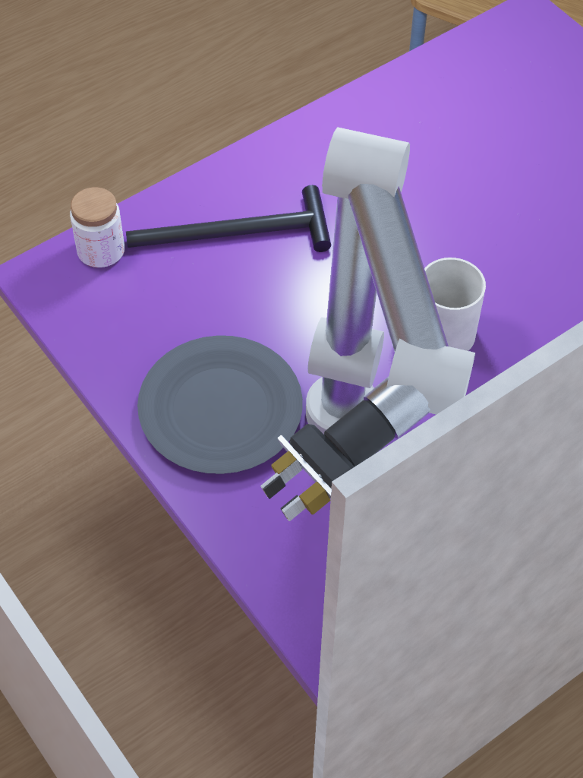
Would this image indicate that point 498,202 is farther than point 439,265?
Yes

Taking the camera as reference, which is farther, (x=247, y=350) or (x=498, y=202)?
(x=498, y=202)

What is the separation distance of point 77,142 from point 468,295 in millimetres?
1436

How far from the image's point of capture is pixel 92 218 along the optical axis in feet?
6.32

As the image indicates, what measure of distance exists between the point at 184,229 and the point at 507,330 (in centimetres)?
49.5

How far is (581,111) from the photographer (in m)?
2.20

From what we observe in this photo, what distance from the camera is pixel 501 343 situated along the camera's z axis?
1.94 metres

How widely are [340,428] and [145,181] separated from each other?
1.70 metres

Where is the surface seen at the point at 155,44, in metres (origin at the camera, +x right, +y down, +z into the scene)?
(-0.324, -0.820, 3.264)

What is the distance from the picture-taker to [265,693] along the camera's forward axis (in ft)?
7.77

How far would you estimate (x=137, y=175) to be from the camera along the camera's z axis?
3.03 metres

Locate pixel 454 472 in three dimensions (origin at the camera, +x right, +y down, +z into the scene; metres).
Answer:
(0.154, 0.079, 1.296)

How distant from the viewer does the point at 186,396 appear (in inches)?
74.13

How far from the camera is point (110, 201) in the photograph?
6.376ft

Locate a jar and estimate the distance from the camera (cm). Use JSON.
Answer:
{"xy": [96, 227], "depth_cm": 193.8}

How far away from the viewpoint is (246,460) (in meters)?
1.82

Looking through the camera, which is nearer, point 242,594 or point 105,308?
point 242,594

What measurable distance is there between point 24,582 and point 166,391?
759 mm
